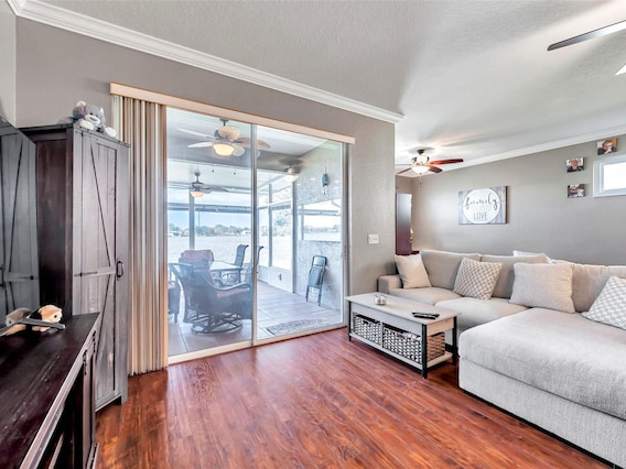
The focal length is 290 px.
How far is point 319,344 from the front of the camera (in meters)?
3.15

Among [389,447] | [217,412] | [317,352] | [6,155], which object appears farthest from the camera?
[317,352]

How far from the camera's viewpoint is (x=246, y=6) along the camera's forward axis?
205cm

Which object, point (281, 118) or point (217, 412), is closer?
point (217, 412)

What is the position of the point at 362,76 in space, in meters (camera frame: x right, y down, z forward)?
(0.51, -1.62, 2.96)

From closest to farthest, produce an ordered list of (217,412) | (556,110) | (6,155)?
(6,155), (217,412), (556,110)

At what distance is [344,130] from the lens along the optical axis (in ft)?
11.8

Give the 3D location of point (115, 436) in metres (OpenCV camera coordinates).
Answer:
(-1.17, 1.20, 1.75)

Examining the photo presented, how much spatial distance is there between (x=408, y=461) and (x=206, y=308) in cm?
222

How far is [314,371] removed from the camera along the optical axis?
8.32 ft

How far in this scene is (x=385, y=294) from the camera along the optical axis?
11.3ft

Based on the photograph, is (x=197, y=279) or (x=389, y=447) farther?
(x=197, y=279)

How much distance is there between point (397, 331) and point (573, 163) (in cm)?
444

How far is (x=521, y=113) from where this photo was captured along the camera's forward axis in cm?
379

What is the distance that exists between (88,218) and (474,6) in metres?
2.92

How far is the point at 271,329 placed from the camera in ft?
11.4

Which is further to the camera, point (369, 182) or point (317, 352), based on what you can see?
point (369, 182)

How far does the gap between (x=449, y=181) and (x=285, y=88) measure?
16.1ft

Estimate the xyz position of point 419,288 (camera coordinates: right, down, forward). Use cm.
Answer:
(137, 70, 369)

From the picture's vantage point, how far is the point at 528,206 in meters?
5.19

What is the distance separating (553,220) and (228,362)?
18.1 feet

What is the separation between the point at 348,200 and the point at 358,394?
2.25m

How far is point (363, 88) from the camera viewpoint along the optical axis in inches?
126
